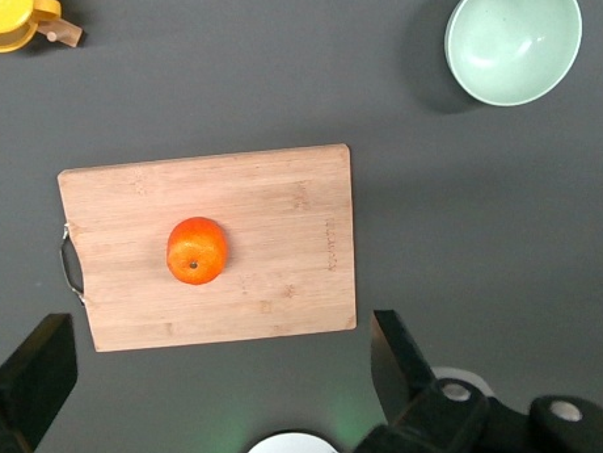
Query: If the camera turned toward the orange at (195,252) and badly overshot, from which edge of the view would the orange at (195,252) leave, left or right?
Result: right
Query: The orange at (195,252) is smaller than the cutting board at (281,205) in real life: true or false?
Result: true
